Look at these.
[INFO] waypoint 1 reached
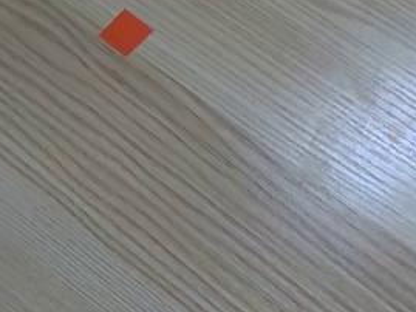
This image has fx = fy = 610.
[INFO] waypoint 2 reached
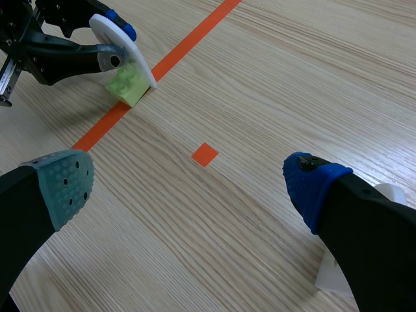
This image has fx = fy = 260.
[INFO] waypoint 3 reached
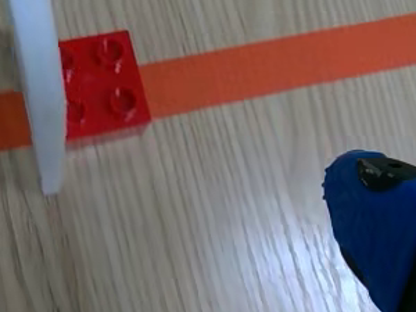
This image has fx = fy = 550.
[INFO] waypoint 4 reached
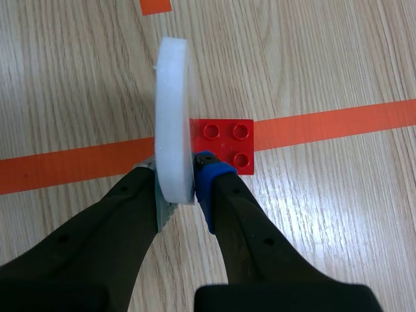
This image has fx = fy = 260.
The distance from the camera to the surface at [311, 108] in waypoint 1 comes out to 30 centimeters.
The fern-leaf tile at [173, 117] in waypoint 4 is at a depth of 9 centimeters.
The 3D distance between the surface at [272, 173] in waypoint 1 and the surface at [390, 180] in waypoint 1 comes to 6 centimeters.
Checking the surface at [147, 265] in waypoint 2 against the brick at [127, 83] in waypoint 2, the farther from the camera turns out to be the brick at [127, 83] in waypoint 2.
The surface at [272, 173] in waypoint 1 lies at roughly 29 centimeters from the camera.
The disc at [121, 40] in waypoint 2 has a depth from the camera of 23 centimeters.
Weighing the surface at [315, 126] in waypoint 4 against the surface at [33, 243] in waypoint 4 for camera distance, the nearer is the surface at [33, 243] in waypoint 4.
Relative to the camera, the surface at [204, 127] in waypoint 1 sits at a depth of 29 centimeters.
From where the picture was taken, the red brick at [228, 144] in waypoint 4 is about 16 centimeters away.
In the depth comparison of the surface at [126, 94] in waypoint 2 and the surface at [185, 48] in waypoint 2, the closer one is the surface at [126, 94] in waypoint 2.
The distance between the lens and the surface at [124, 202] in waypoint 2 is 24 centimeters.
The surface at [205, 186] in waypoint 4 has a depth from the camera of 11 centimeters.
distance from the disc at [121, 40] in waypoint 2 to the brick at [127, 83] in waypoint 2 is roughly 5 centimeters
